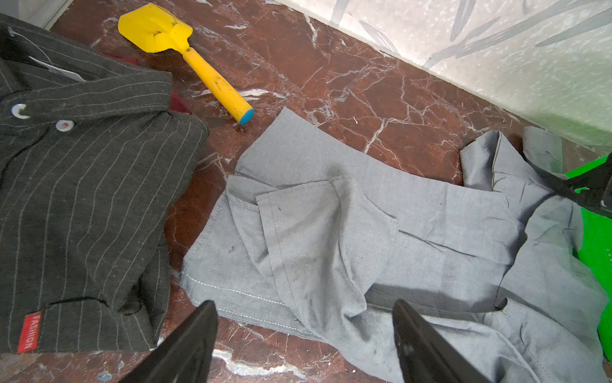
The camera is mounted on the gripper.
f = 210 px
Input: Which side of the yellow toy shovel is its near side to the gripper, right or left, as the camera sees it?
Output: right
Input: If one sentence says the yellow toy shovel is not left of centre and another says the yellow toy shovel is not right of centre, which sentence is correct, the second or the first?
Output: the second
